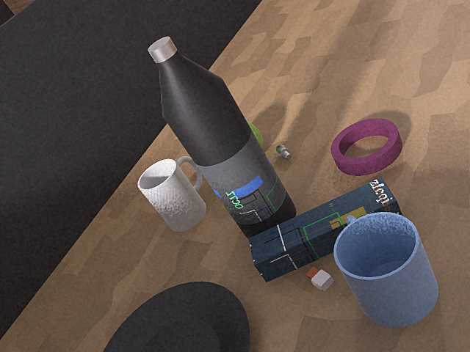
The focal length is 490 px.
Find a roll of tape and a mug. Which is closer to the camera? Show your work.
Roll of tape: at (373, 160), depth ≈ 69.7 cm
Mug: at (174, 193), depth ≈ 77.8 cm
Comparison: 69.7 < 77.8
Closer to the camera: roll of tape
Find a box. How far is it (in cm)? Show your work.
Location: (316, 230)
Edges: (253, 262), (394, 197)
Span in the image = √((394 − 253)² + (262 − 197)²) = 155 px
Physical span ≈ 19.4 cm
Distance = focal length × physical span ÷ span in the image = 490 × 19.4 ÷ 155 = 61.3 cm
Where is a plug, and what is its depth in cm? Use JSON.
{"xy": [283, 152], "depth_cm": 82.9}
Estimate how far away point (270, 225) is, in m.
0.694
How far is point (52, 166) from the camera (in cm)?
104.5
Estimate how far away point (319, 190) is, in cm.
73.8
